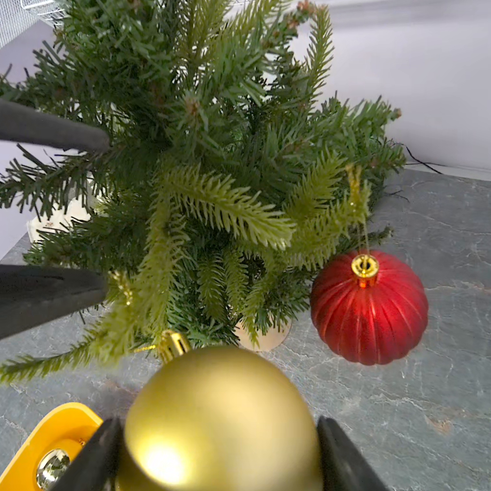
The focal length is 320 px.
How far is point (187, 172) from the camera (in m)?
0.162
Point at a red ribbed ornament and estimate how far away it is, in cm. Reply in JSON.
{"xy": [369, 309], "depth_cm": 14.9}
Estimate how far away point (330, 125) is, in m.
0.171
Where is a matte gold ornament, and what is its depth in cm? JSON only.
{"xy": [218, 456], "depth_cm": 7.1}
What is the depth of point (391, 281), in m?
0.150
